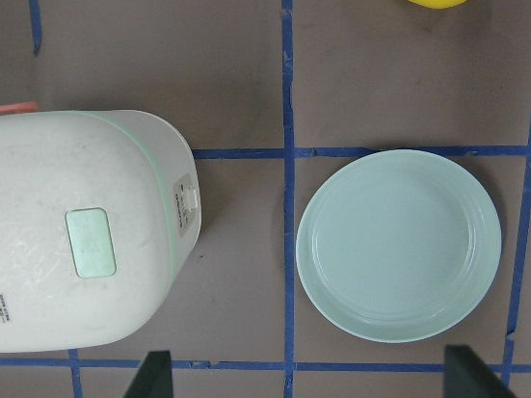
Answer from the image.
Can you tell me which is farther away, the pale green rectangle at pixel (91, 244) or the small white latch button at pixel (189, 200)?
I'd go with the small white latch button.

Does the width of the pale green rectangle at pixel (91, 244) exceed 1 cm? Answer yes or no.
yes

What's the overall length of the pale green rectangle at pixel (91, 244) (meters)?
around 0.045 m

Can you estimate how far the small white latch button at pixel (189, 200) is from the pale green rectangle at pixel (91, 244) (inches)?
Looks like 4.3 in.

